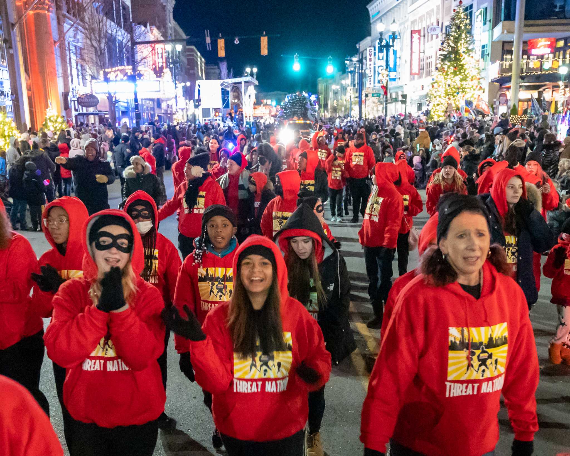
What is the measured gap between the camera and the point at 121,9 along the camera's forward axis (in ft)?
147

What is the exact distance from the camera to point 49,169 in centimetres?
1262

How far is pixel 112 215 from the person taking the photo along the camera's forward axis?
9.43ft

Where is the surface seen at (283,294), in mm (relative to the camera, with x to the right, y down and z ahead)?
(-8, 365, 2824)

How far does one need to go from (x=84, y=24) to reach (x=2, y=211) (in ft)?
121

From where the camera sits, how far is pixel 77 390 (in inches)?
108

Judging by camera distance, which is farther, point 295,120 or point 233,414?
point 295,120

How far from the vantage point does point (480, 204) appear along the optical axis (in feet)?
8.30

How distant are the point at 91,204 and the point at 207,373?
7.68m

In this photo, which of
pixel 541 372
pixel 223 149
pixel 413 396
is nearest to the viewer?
pixel 413 396

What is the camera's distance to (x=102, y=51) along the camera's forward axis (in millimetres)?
34062

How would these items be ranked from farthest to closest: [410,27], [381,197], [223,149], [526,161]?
[410,27], [223,149], [526,161], [381,197]

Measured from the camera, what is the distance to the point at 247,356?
273cm

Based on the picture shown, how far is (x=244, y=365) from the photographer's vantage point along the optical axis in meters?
2.72

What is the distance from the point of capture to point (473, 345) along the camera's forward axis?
7.75ft

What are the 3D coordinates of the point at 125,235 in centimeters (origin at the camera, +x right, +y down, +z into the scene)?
(-89, 4, 287)

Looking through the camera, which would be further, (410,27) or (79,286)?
(410,27)

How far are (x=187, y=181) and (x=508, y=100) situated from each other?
125 ft

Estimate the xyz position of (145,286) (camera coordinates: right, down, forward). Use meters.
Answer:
(-0.79, 0.33, 2.92)

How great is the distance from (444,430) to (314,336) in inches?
32.5

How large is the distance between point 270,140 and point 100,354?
14058 millimetres

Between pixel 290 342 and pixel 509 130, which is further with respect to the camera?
pixel 509 130

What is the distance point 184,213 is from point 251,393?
4132 millimetres
